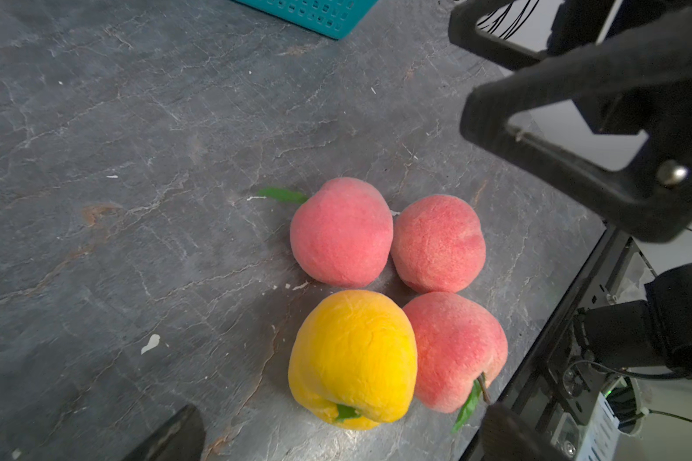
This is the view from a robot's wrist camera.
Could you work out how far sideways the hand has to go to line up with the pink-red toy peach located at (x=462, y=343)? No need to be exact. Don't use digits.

Seven centimetres to the right.

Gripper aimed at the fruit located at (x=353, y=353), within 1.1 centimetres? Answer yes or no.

No.

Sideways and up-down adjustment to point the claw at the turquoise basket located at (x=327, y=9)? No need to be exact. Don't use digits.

One centimetre to the left, sixteen centimetres up.

